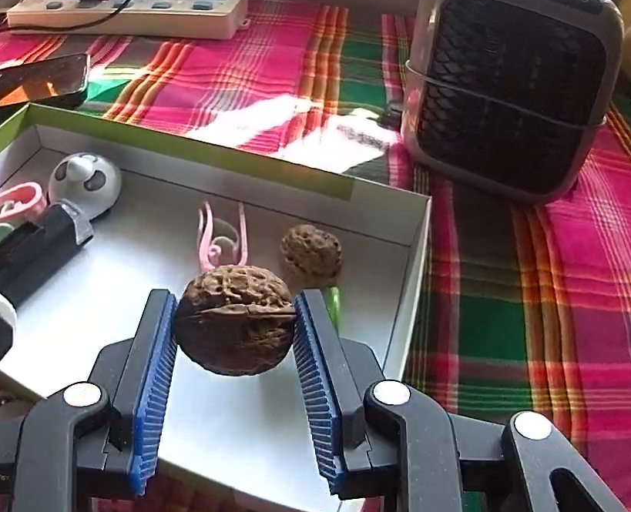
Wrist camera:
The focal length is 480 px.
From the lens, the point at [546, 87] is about 8.3 in away.
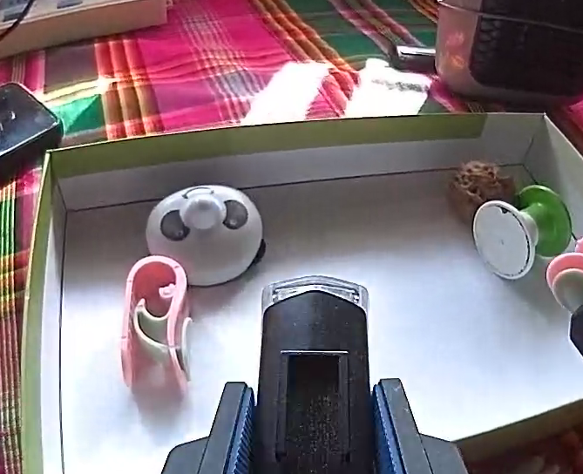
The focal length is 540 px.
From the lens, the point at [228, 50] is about 13.2 in away.
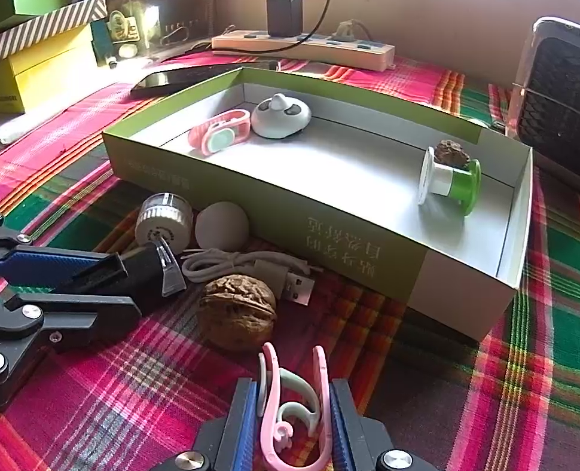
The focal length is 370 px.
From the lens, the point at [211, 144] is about 9.4 in away.
